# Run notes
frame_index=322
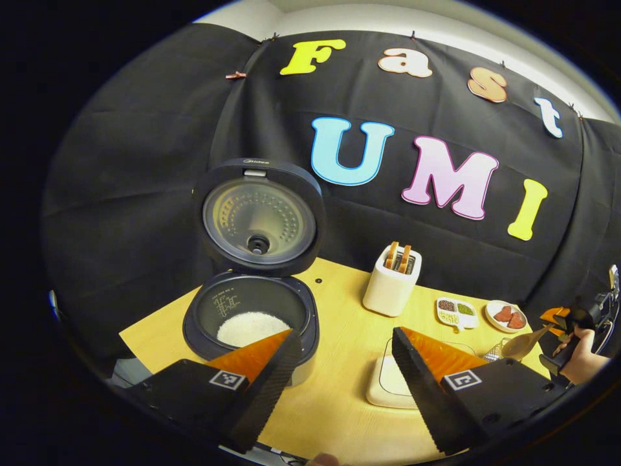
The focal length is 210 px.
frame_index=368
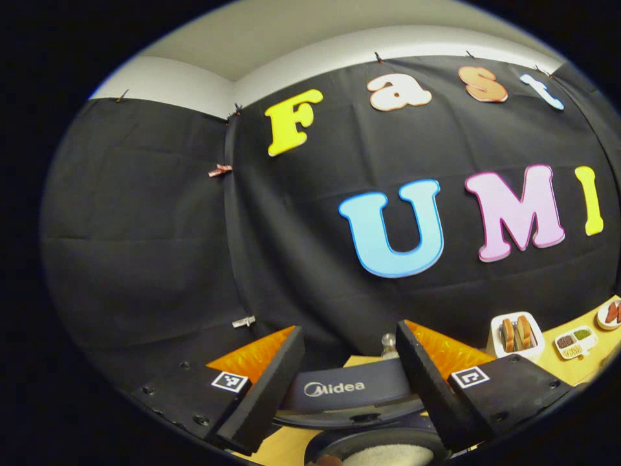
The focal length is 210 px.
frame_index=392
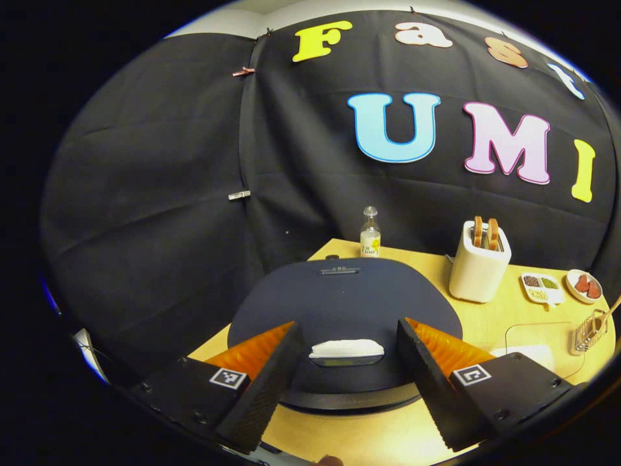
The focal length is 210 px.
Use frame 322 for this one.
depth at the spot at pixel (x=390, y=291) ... 19.6 inches
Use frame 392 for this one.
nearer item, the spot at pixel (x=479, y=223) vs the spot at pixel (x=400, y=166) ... The spot at pixel (x=479, y=223)
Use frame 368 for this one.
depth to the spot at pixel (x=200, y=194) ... 31.6 inches
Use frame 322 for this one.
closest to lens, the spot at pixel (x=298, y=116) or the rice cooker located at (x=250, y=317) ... The rice cooker located at (x=250, y=317)
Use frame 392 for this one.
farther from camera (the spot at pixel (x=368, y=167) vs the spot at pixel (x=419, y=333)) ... The spot at pixel (x=368, y=167)
